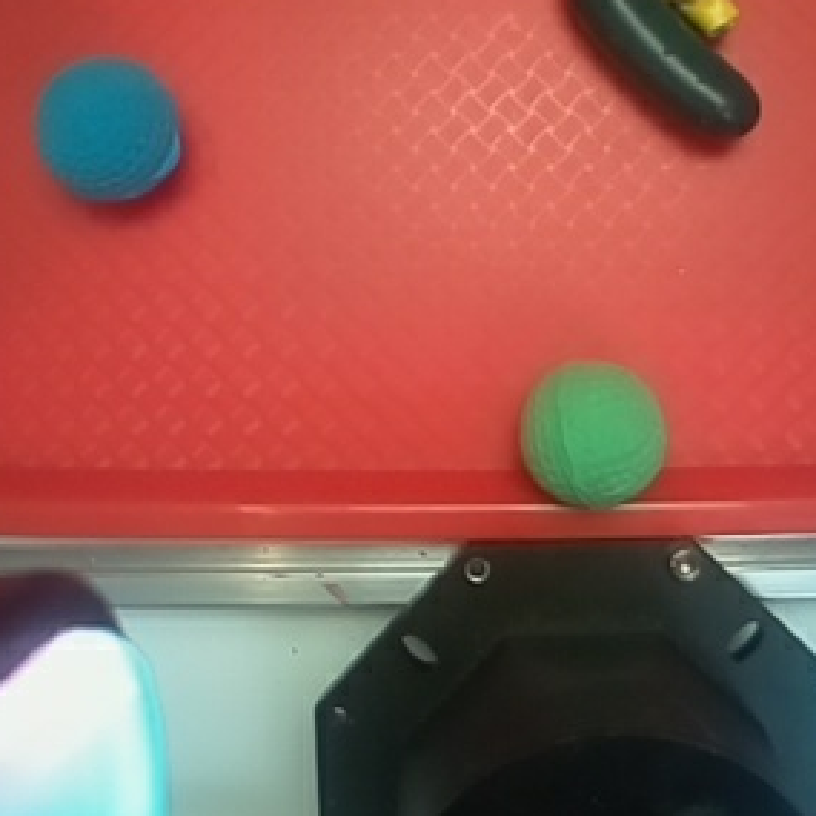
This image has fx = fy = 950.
[request] To get to the pale green ball at column 591, row 433 in this view, which way must the tray at column 387, row 256 slide, left or right?
[reply] Right.
[request] Is the blue ball at column 104, row 130 broader than 1.7 cm?
[reply] Yes.
[request] Must the blue ball at column 104, row 130 go left or right to be in the horizontal centre of the picture?
[reply] Right.
[request] Is the pale green ball at column 591, row 433 too wide for gripper fingers that max out at 2 cm?
[reply] Yes.
[request] Relative to the blue ball at column 104, row 130, is the tray at column 387, row 256 up or down in the image?
[reply] Down.
[request] If the robot picked up the pale green ball at column 591, row 433, which way would it have to carry it in the image to reach the tray at column 387, row 256, down or up?
[reply] Up.
